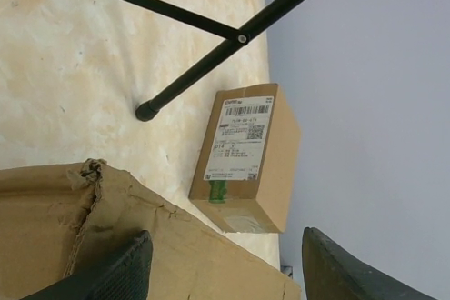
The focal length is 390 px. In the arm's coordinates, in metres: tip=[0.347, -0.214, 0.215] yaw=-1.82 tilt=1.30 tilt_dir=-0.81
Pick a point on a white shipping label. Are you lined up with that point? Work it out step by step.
White shipping label: at (245, 113)
Where the gripper would land if lowered vertically: (171, 235)
Error right in the picture ≈ 0.346 m
Error up in the picture ≈ 0.151 m
Picture right, in the arm's axes = (cos(yaw), sin(yaw)) = (cos(-1.82), sin(-1.82)) = (-0.247, -0.969)
Picture up, in the arm's axes = (-sin(yaw), cos(yaw)) = (0.969, -0.247)
Move = error right * picture right + error up * picture up = 0.346 * (-0.247, -0.969) + 0.151 * (0.969, -0.247) = (0.061, -0.373) m
New position = tip + move = (0.347, -0.214) + (0.061, -0.373) = (0.408, -0.587) m
Distance to move = sqrt(0.061^2 + (-0.373)^2) = 0.378 m
Lined up (within 0.02 m)? 0.378 >= 0.02, so no
